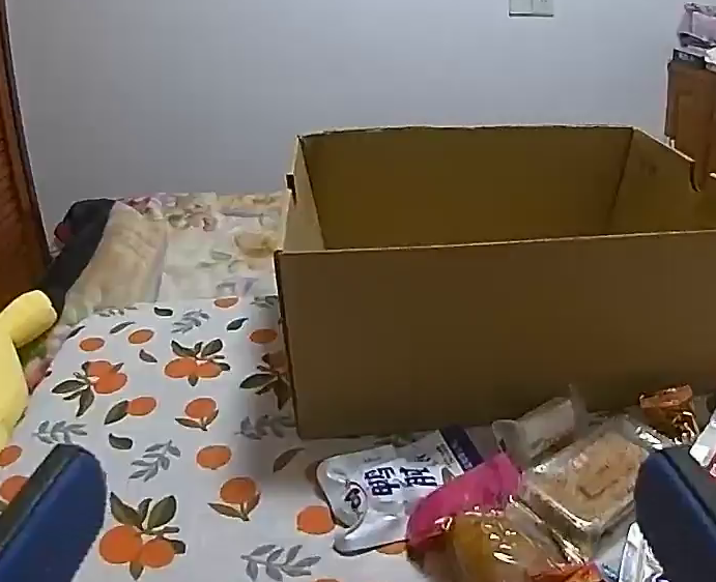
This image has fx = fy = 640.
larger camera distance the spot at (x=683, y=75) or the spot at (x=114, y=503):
The spot at (x=683, y=75)
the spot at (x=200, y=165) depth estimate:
2.20 meters
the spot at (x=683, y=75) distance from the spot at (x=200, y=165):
1.80 meters
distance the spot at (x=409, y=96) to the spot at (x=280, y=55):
0.47 meters
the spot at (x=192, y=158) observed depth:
2.19 meters
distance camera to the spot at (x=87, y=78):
2.01 meters
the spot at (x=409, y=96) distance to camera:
2.15 meters
